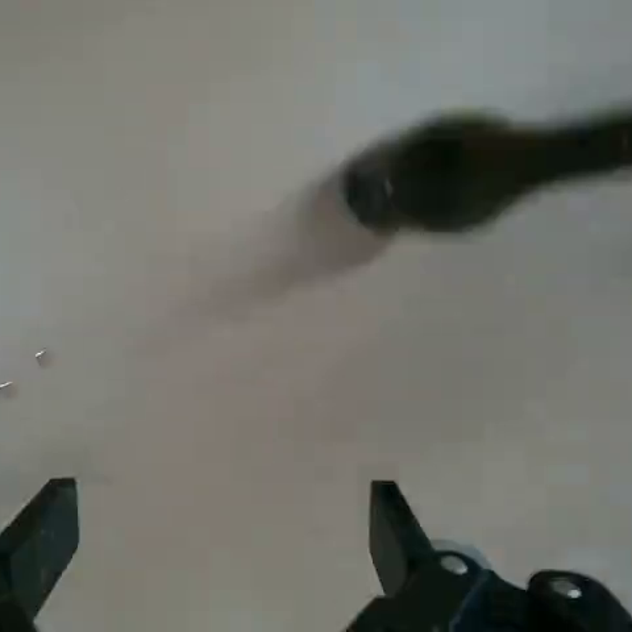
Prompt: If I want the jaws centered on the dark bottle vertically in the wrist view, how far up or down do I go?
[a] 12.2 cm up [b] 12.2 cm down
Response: [a]

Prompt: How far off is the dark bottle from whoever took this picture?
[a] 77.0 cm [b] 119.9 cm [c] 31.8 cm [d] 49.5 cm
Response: [c]

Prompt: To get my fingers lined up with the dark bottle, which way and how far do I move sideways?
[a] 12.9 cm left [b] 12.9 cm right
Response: [b]

